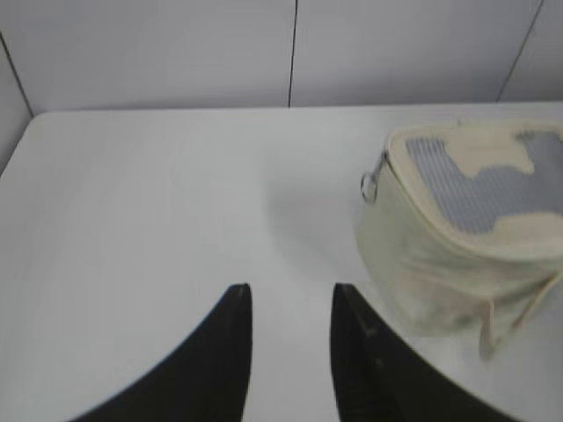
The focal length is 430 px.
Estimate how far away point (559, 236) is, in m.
0.331
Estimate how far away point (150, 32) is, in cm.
58.6
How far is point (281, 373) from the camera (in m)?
0.381
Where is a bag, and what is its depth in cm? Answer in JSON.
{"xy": [441, 255], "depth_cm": 33.9}
